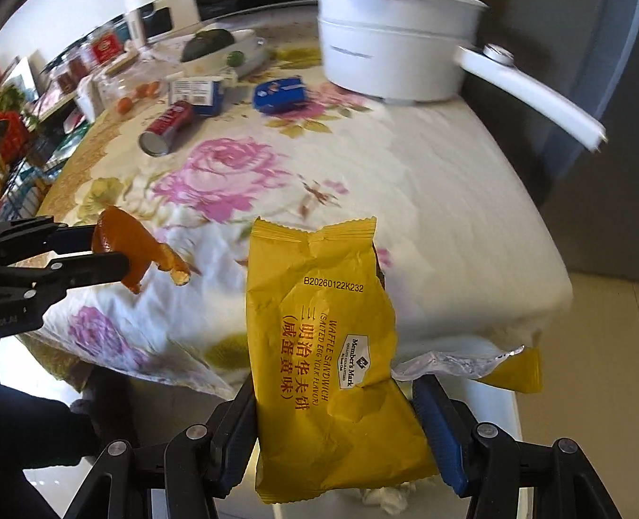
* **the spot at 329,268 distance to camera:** 12 centimetres
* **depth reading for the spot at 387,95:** 34 centimetres
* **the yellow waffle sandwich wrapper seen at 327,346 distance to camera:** 11 centimetres
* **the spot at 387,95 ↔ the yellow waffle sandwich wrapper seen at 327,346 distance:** 36 centimetres
